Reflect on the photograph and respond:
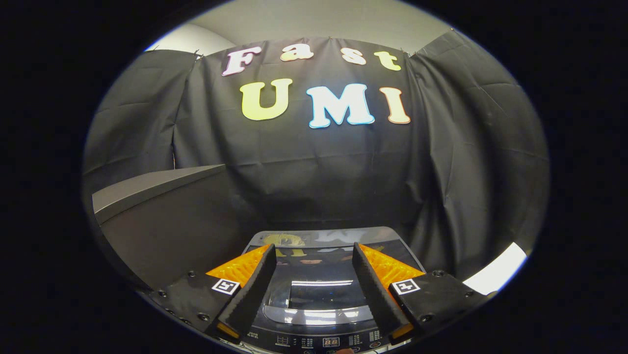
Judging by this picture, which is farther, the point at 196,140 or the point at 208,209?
the point at 196,140

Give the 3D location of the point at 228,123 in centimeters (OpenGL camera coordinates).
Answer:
(-51.5, 39.4, -75.4)

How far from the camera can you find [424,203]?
0.87 meters

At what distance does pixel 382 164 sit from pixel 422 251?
0.70 m

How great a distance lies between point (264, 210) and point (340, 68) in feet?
3.58

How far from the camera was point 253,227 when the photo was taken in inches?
34.90

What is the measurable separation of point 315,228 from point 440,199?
73.5 cm

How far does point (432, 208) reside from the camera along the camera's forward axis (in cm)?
78.5

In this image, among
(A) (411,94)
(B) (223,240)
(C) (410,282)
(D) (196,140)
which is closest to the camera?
(C) (410,282)

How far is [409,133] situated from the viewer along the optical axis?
823mm

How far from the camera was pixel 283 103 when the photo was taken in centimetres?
77.5

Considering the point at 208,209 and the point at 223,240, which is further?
the point at 223,240

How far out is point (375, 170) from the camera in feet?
2.72

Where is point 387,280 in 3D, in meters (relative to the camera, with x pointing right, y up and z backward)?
(0.044, -0.070, -0.077)

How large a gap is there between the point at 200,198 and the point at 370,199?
31.97 inches

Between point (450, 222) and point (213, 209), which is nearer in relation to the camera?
point (213, 209)

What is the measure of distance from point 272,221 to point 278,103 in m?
0.77

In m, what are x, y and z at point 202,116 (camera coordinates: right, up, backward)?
(-0.697, 0.461, -0.693)

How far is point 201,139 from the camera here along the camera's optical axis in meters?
0.72

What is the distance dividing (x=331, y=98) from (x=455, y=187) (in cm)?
85.9

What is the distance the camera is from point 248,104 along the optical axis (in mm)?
758

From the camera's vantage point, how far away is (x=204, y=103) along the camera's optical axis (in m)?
0.68

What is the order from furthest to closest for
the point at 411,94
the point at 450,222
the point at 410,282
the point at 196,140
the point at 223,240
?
the point at 411,94 > the point at 196,140 > the point at 450,222 > the point at 223,240 > the point at 410,282
